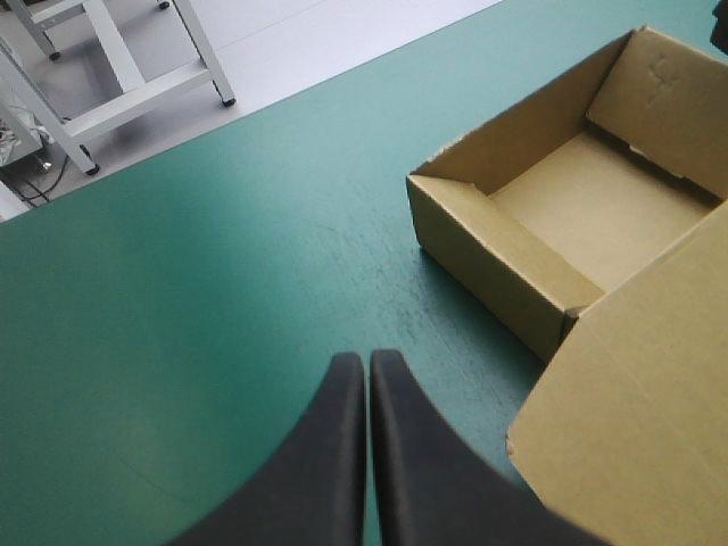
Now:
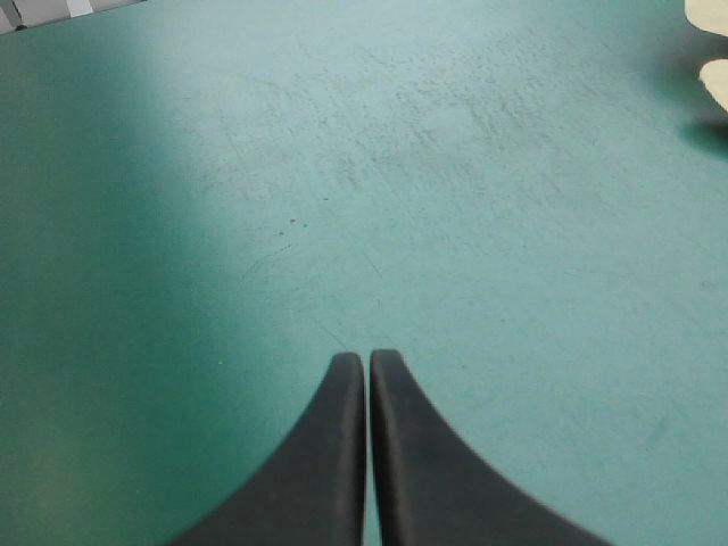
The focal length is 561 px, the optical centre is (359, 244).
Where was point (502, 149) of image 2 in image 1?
hidden
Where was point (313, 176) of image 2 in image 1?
[377, 333]
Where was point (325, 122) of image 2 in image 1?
[379, 271]
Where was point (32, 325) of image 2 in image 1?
[192, 493]
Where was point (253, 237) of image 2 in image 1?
hidden
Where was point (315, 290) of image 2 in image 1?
hidden
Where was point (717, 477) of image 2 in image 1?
out of view
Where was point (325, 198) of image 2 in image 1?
hidden
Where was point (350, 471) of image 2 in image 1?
on the gripper
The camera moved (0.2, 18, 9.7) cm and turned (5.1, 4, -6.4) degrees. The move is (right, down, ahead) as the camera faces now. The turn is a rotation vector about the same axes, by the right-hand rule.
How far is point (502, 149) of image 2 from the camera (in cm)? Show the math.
Match in image 1: hidden, so can't triangulate
Depth ≈ 42.3 cm
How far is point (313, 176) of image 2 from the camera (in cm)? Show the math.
Match in image 1: (377, 333)
Lens distortion: small
With the camera's turn undone = (377, 333) rotated by (-5.1, -4, 6.4) degrees = (325, 384)
Disparity in y = 384 - 176 = 208 px
Pixels from centre = 384 - 244 = 140 px
Depth = (focal length · move down - pixels from centre · move ahead) / disparity = (561 · 18 - 140 · 9.7) / 208 = (10098 - 1358) / 208 = 8740 / 208 = 42.0 cm
